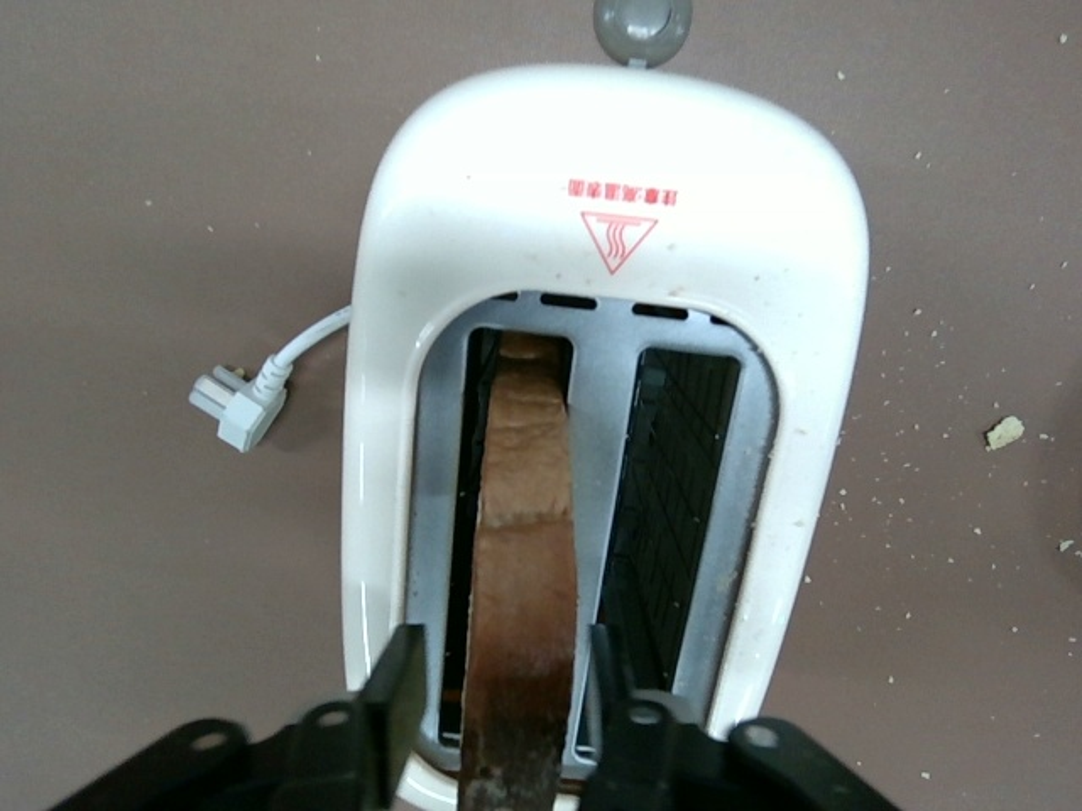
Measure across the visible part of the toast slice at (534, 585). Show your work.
Real size ≈ 1.9 cm
Opposite edges: (471, 579), (575, 589)
Size in the image = √((575 − 471)² + (589 − 579)²) = 104 px
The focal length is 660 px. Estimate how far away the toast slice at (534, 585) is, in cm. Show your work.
Depth = focal length × real size / size in the image = 660 × 1.9 / 104 = 12.1 cm
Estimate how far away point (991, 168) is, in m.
0.29
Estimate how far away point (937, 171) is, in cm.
29.4
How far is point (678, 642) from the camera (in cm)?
18.7
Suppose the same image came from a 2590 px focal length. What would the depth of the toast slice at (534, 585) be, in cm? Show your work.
Depth = focal length × real size / size in the image = 2590 × 1.9 / 104 = 47.3 cm
